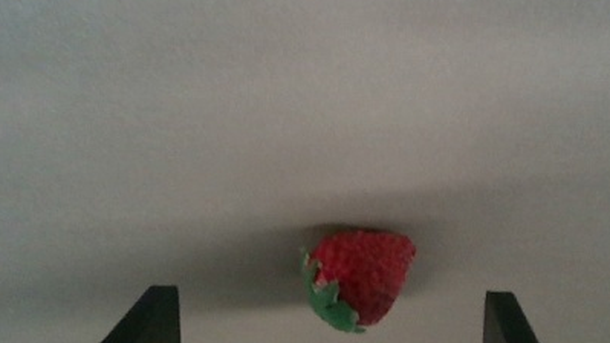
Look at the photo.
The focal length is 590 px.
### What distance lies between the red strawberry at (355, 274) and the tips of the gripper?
Measured from the fingertips, the red strawberry at (355, 274) is 0.018m away.

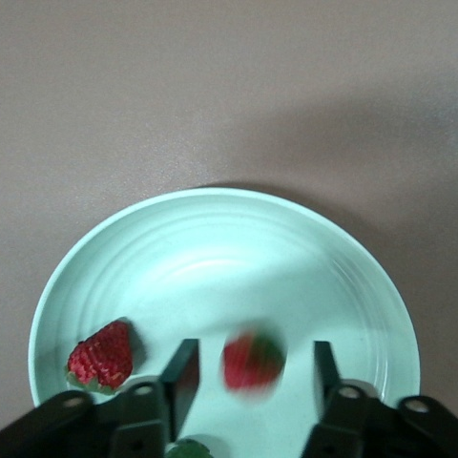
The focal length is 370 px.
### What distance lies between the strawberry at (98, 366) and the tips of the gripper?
Measured from the fingertips, the strawberry at (98, 366) is 0.082m away.

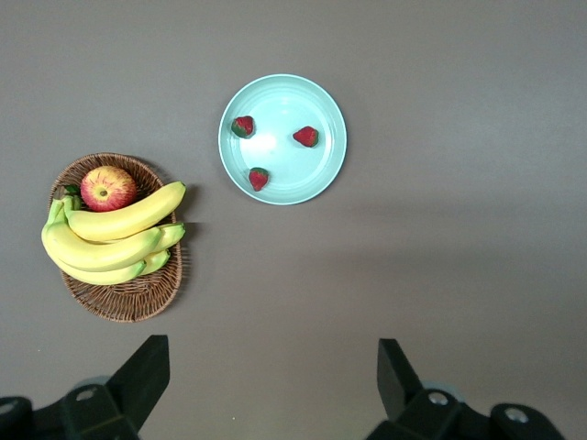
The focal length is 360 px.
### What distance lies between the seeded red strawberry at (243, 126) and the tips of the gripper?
Measured from the fingertips, the seeded red strawberry at (243, 126) is 0.435m away.

